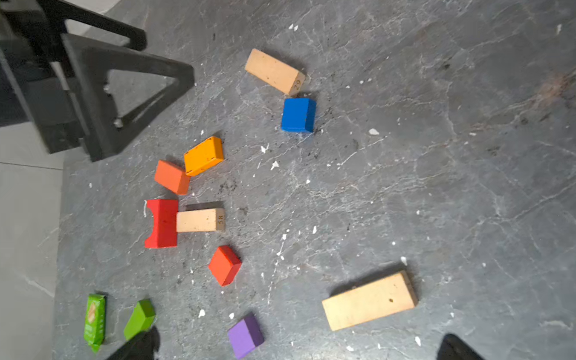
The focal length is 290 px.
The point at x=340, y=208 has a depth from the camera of 26 cm.
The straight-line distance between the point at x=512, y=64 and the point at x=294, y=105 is 18 cm.
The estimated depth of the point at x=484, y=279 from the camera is 20 cm.
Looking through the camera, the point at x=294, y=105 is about 29 cm away.
